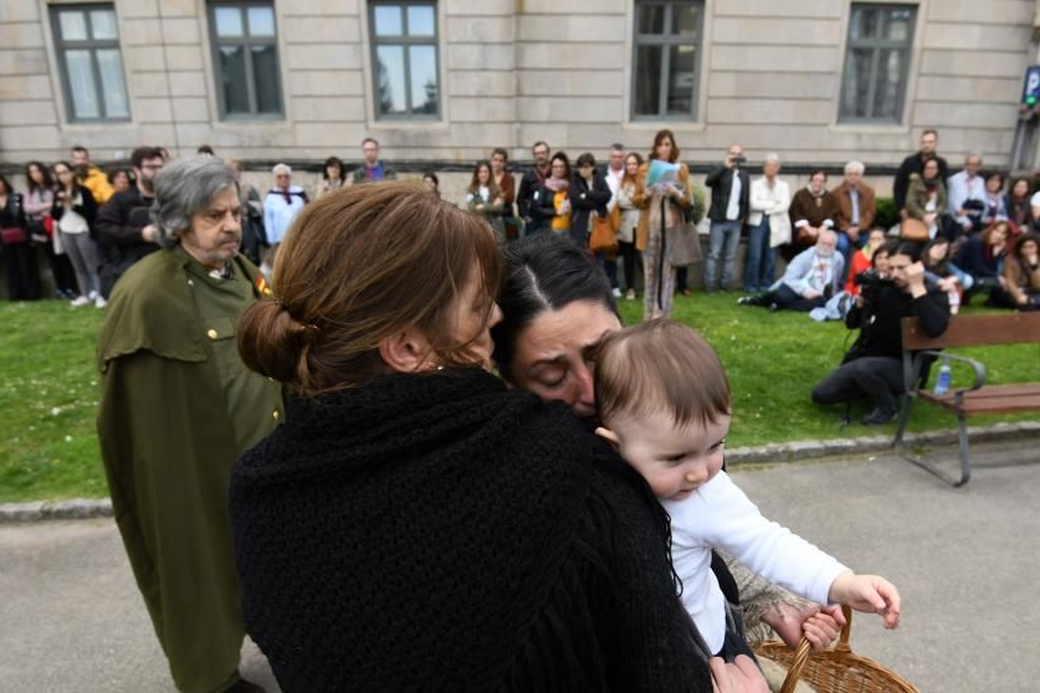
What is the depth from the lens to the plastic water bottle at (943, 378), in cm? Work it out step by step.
Edge pixels: (948, 359), (938, 396)
Actual size across the line of sight ≈ 30.6 cm
Size in the image = sqrt((948 - 938)^2 + (396 - 359)^2) = 38 px
Focal length ≈ 830 px
Depth = focal length * actual size / size in the image = 830 * 30.6 / 38 = 668.4 cm
